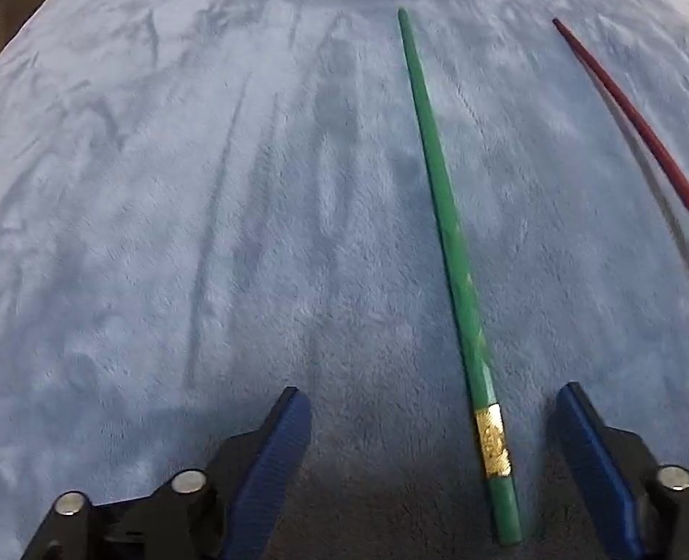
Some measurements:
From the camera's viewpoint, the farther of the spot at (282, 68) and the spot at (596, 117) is the spot at (282, 68).
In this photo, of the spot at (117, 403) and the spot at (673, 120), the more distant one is the spot at (673, 120).
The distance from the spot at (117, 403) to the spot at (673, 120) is 259 mm.
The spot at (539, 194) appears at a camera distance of 148 mm.
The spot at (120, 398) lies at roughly 129 mm from the camera.
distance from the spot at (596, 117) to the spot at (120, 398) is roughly 215 mm
